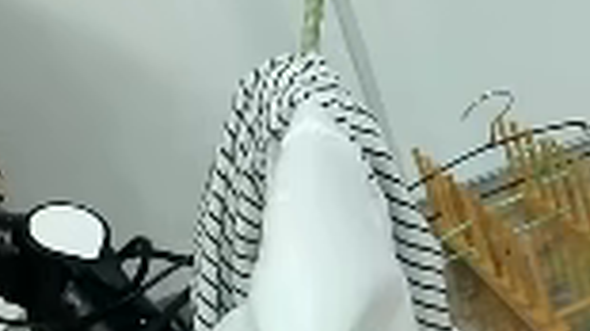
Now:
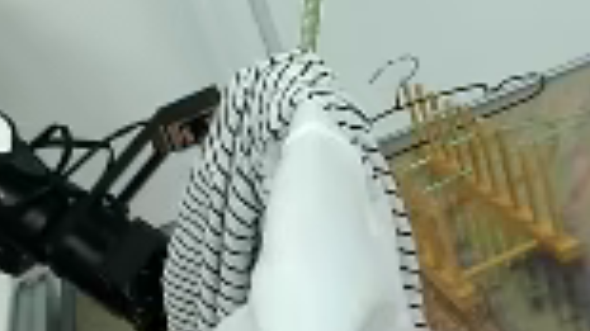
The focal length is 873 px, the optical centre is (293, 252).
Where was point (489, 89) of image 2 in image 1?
[587, 127]
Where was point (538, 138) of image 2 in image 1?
out of view
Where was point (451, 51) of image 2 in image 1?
[548, 89]
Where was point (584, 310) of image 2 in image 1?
out of view
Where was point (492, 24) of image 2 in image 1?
out of view
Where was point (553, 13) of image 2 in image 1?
out of view
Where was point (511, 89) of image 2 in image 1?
out of view
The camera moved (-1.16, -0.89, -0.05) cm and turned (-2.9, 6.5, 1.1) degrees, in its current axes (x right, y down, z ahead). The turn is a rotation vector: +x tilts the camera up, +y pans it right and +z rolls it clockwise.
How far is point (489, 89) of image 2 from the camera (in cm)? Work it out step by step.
Match in image 1: (587, 127)
Lens distortion: small
With the camera's turn undone = (587, 127) rotated by (2.9, -6.5, -1.1) degrees = (480, 81)
Shift in x = 480 − 489 = -9 px, too small to triangulate
Estimated depth ≈ 121.5 cm
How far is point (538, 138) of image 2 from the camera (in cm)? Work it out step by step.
Match in image 1: out of view, so can't triangulate
Estimated depth ≈ 106.3 cm
